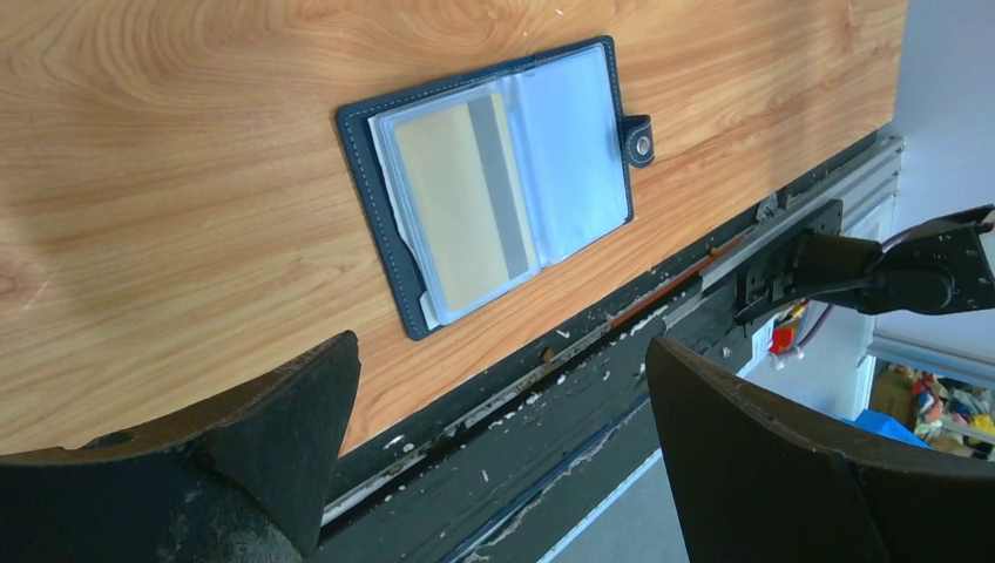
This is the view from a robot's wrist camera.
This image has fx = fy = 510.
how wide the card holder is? About 9.7 cm across.
